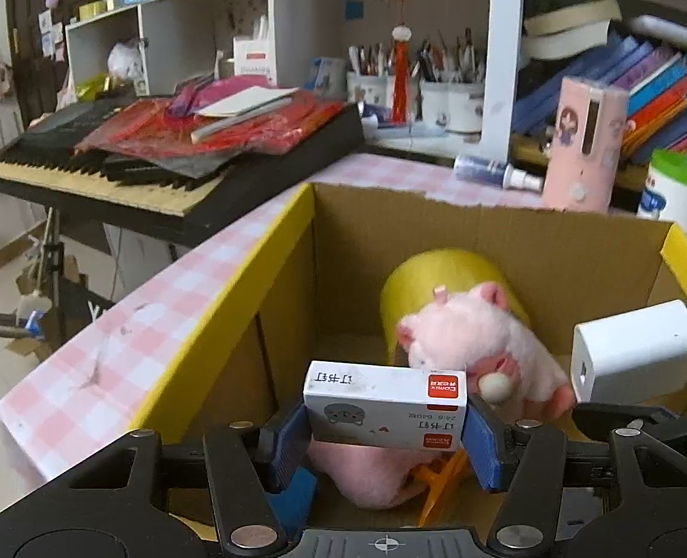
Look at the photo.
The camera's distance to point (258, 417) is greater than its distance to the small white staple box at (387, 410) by 9 centimeters.
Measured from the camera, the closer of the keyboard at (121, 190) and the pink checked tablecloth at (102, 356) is the pink checked tablecloth.
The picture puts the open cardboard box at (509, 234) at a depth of 27 centimeters.
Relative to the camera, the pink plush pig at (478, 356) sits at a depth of 18 centimeters.
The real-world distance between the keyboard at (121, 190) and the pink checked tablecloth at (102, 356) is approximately 35 centimeters.
